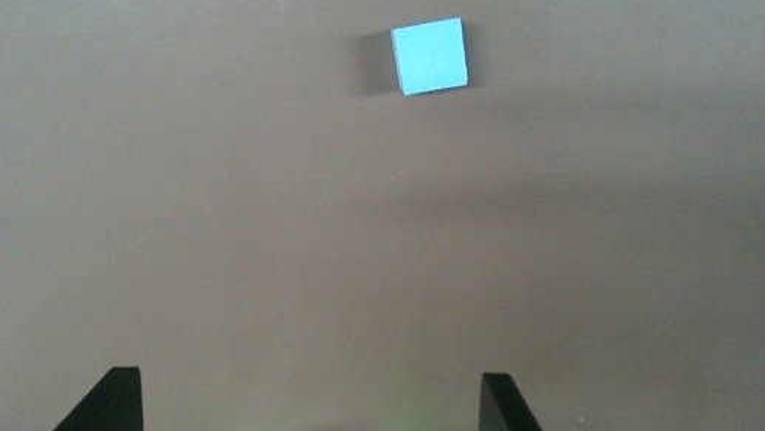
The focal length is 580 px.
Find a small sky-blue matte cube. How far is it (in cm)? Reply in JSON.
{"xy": [430, 48], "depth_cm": 51.7}
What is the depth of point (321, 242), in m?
0.63
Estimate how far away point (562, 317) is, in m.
0.66
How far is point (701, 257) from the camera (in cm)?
63.9
